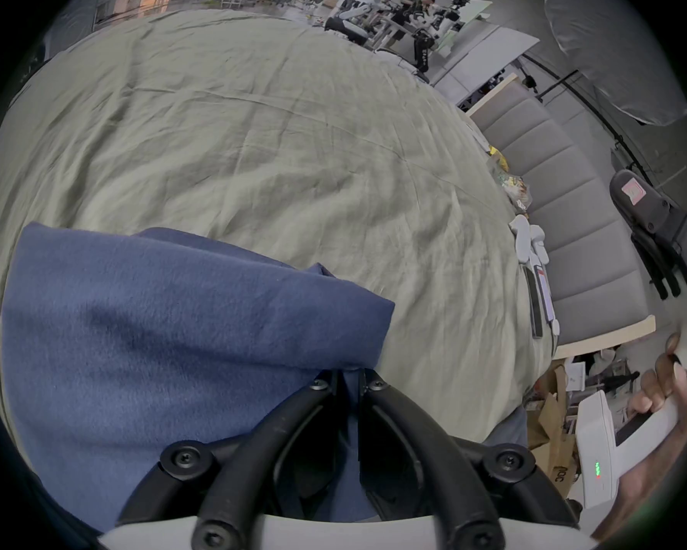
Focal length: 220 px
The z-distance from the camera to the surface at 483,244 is 308 mm.
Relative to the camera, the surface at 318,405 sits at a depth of 76 mm.
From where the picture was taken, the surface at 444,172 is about 327 mm away.
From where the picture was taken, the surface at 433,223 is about 247 mm away.
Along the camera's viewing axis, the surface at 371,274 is 174 mm out.
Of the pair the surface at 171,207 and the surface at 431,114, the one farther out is the surface at 431,114.
